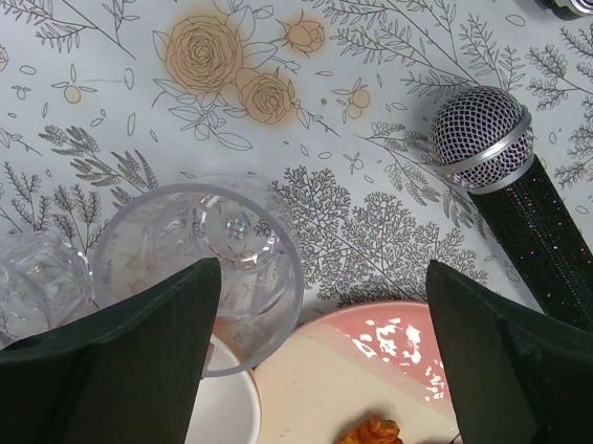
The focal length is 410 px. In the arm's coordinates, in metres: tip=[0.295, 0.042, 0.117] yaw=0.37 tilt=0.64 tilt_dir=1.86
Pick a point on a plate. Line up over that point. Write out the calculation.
Plate: at (361, 361)
Where the gripper would land: (315, 212)
Offset right in the picture ≈ 0.029 m
Offset up in the picture ≈ -0.098 m
Picture right, in the arm's axes = (cos(yaw), sin(yaw)) = (cos(0.37), sin(0.37)) = (0.932, 0.362)
Picture up, in the arm's axes = (-sin(yaw), cos(yaw)) = (-0.362, 0.932)
Move = offset right × picture right + offset up × picture up = 0.029 × (0.932, 0.362) + (-0.098) × (-0.362, 0.932) = (0.063, -0.081) m
Target = tip + move = (0.295, 0.042) + (0.063, -0.081) = (0.358, -0.039) m
Length of the move = √(0.063² + (-0.081)²) = 0.103 m
Lined up before moving (within 0.02 m)? 0.103 ≥ 0.02, so no
